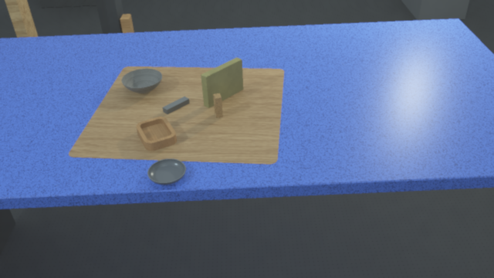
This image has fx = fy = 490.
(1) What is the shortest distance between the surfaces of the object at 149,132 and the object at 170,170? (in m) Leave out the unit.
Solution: 0.050
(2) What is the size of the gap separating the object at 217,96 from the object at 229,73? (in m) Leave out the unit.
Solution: 0.026
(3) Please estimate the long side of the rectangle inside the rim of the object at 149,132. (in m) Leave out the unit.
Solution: 0.071
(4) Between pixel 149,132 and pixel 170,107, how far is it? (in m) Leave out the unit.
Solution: 0.095
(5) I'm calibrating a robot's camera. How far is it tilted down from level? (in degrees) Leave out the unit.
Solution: 36
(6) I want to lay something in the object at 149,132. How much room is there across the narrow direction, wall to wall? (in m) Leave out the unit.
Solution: 0.051
